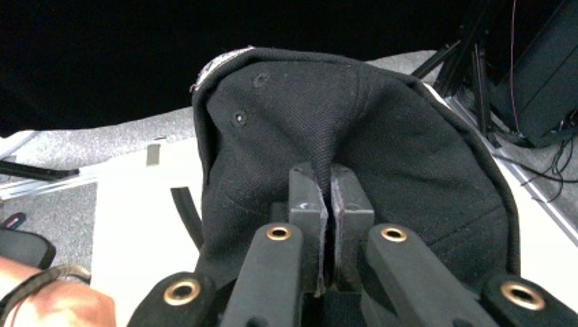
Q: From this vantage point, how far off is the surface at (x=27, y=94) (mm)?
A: 1004
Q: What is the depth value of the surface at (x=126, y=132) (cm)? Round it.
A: 137
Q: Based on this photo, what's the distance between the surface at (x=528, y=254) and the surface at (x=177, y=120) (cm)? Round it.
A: 134
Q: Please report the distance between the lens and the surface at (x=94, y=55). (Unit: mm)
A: 945
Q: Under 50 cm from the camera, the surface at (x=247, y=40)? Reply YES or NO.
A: NO
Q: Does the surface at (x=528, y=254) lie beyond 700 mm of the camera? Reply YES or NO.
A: NO
